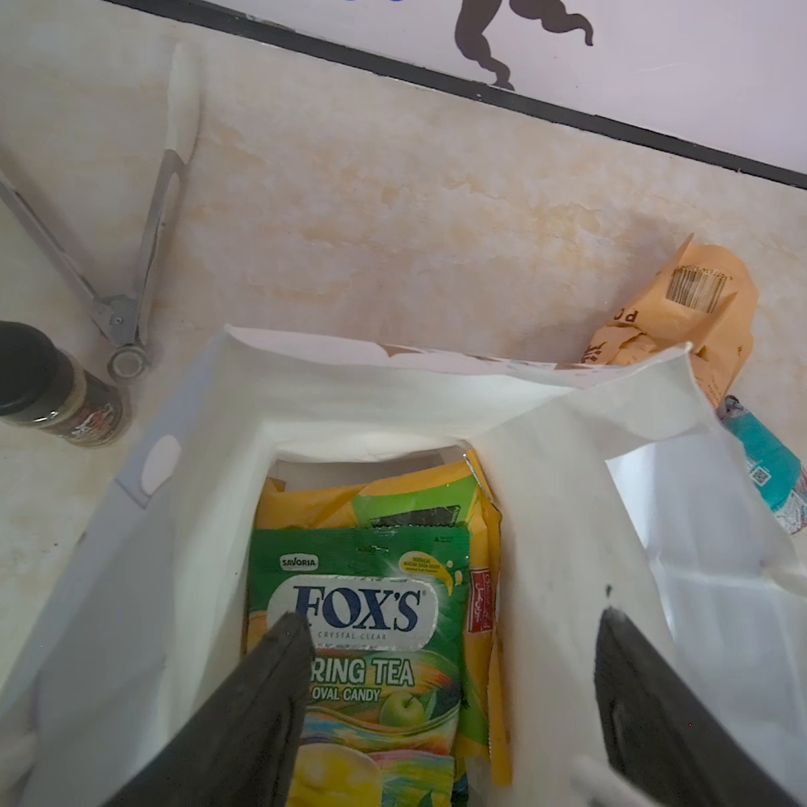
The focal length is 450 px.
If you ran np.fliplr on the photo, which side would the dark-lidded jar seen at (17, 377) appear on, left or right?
right
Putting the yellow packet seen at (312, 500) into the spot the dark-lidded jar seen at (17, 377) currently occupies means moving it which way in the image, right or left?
left
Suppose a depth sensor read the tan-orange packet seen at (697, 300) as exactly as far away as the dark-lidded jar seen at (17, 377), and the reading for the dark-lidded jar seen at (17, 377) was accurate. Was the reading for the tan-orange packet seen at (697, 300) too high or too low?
too low
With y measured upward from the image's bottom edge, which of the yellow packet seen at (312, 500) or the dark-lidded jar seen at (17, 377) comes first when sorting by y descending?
the dark-lidded jar
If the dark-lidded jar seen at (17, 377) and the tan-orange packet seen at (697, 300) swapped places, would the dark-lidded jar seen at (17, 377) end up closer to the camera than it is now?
no
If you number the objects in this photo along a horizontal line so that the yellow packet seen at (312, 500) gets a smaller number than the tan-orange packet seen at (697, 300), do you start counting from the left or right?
left
